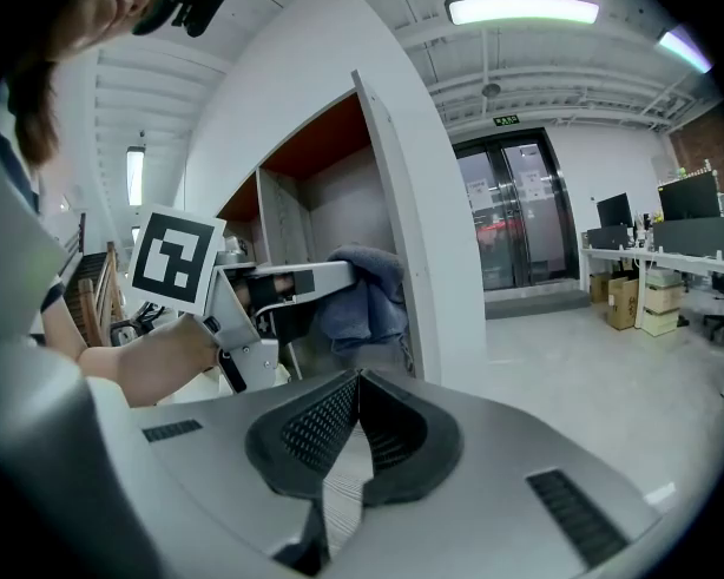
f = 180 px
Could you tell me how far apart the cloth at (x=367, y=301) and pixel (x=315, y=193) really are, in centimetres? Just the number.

33.6

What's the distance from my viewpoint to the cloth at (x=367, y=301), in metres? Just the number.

0.192

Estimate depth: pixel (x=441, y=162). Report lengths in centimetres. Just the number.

25.2

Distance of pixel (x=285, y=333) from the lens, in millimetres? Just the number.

189

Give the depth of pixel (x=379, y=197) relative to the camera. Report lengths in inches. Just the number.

12.7

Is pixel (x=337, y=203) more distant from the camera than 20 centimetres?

yep

